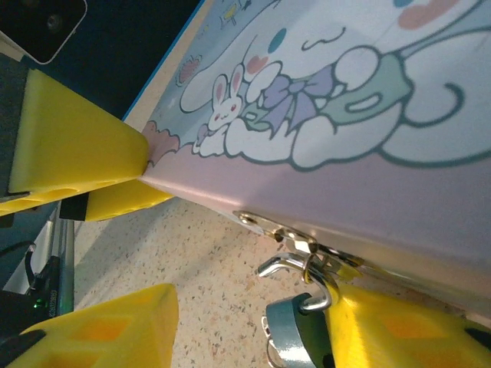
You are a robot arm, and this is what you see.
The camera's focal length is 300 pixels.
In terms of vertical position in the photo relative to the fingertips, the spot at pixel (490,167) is further up.
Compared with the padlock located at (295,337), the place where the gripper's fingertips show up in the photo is higher.
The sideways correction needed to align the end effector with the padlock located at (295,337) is 14 millimetres right.
